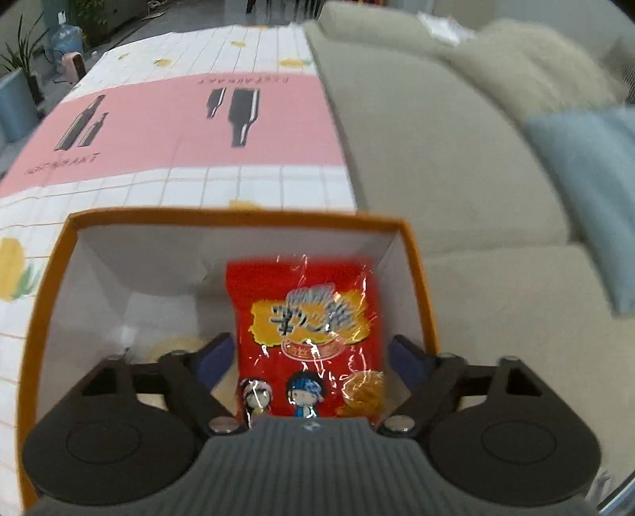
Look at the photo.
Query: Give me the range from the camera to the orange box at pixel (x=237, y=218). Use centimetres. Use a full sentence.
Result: From the lens, the orange box at pixel (x=237, y=218) is about 16.3 centimeters away.
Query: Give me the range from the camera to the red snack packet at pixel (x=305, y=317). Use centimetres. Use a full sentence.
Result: From the lens, the red snack packet at pixel (x=305, y=317) is about 15.6 centimeters away.
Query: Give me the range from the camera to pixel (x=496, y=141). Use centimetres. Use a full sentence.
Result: From the lens, pixel (x=496, y=141) is about 43.9 centimeters away.
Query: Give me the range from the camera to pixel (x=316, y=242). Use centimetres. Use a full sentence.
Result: From the lens, pixel (x=316, y=242) is about 16.6 centimeters away.
